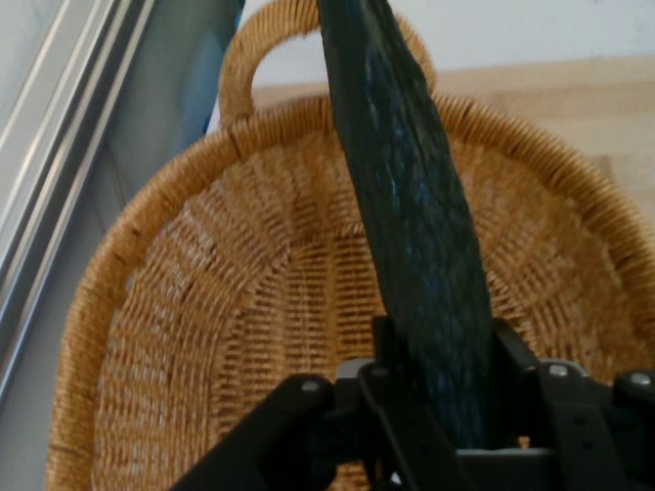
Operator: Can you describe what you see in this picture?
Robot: A black gripper holds a long dark green cucumber over an otherwise empty-looking woven wicker basket with a handle, with a metallic edge on the left and a light wooden surface behind.
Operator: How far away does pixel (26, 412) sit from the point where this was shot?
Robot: 0.477 m
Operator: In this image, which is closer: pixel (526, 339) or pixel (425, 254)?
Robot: pixel (425, 254)
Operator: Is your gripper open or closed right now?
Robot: Closed around an object.
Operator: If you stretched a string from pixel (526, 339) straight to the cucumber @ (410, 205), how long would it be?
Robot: 0.188 m
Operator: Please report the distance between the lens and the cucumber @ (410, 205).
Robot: 0.155 m
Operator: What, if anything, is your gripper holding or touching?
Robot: My gripper is holding a dark green cucumber.
